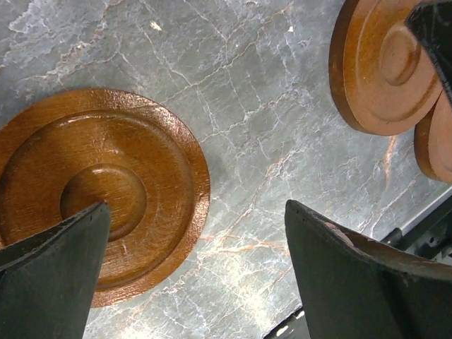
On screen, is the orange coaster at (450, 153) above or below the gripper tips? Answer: above
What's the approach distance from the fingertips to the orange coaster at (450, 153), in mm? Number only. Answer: 92
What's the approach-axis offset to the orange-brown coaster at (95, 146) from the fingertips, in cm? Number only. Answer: 1.8
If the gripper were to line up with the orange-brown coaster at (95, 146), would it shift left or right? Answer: left
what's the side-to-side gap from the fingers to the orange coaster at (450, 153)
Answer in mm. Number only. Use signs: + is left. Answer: -216
